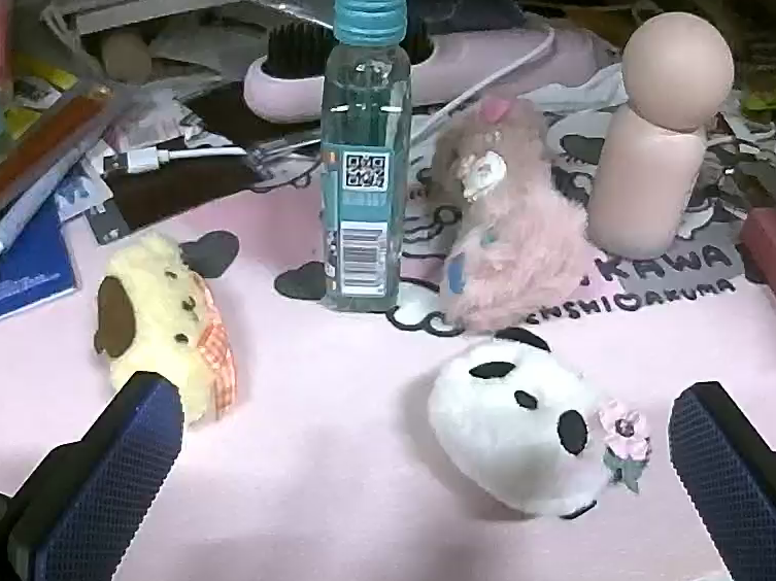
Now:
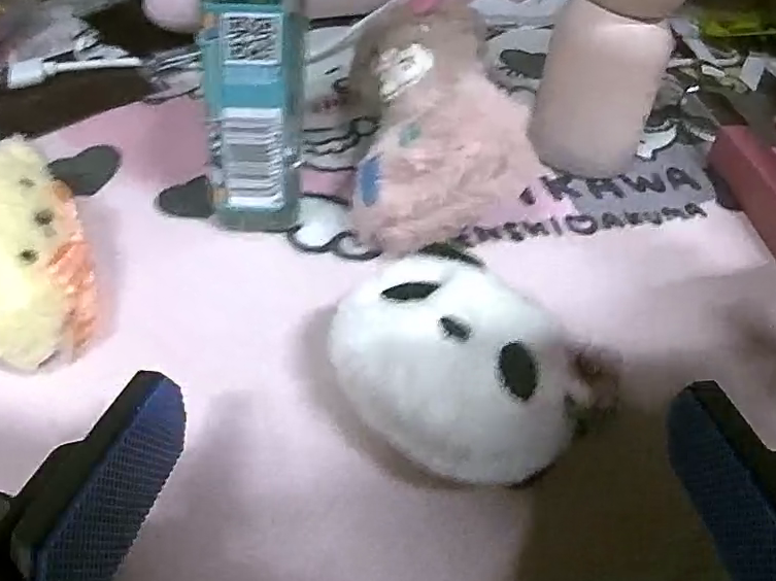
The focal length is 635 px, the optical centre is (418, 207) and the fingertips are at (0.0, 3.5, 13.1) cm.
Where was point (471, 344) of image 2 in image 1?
[538, 411]
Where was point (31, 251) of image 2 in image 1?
[182, 335]
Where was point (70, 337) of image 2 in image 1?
[214, 403]
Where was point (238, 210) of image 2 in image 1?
[347, 296]
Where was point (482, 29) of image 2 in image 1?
[545, 120]
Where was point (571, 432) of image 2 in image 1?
[610, 478]
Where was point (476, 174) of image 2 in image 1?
[542, 275]
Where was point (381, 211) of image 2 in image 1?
[467, 301]
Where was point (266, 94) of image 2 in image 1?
[376, 212]
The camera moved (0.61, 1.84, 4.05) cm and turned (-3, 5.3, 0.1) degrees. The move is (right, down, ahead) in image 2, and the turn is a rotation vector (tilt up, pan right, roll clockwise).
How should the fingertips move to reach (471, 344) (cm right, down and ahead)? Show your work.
In image 1: (538, 411)
Lens distortion: too large to triangulate
Depth by eye ≈ 12.4 cm
Right of the camera = (x - centre x) * depth / focal length = (471 - 418) * 12.4 / 635 = 1.0 cm
Down from the camera = (y - centre y) * depth / focal length = (344 - 207) * 12.4 / 635 = 2.7 cm
From the fingertips = (right, down, depth) - fingertips = (1.0, 2.7, 12.4) - (0.0, 3.5, 13.1) = (1.0, -0.8, -0.7) cm
Between the fingers? yes
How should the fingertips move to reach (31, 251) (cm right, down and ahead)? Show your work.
In image 1: (182, 335)
Lens distortion: too large to triangulate
Depth by eye ≈ 13.2 cm
Right of the camera ≈ -9.3 cm
Down from the camera ≈ 1.1 cm
From the fingertips = (right, down, depth) - fingertips = (-9.3, 1.1, 13.2) - (0.0, 3.5, 13.1) = (-9.3, -2.4, 0.1) cm
Between the fingers? no
